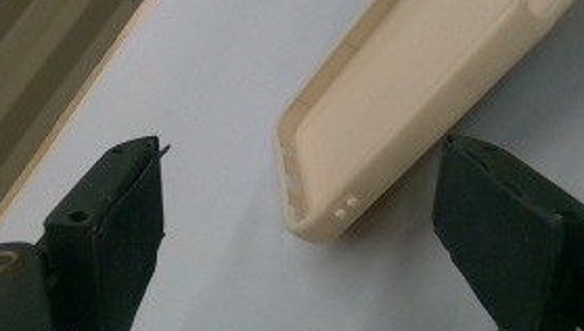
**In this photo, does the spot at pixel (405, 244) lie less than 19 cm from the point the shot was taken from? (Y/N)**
Y

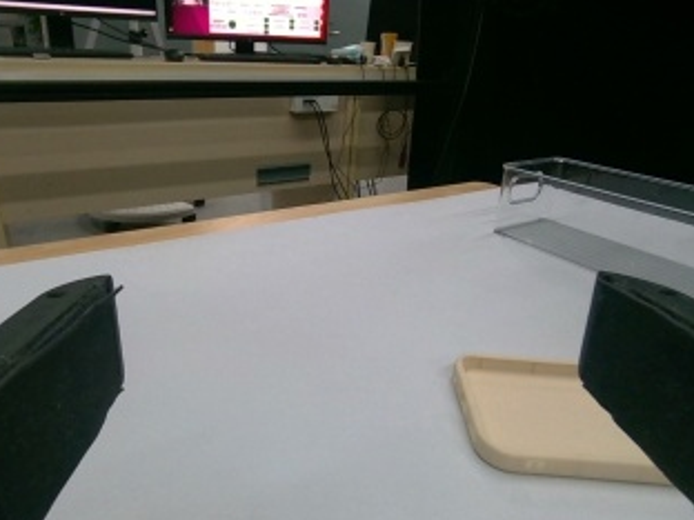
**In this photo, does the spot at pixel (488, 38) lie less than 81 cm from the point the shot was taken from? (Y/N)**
N

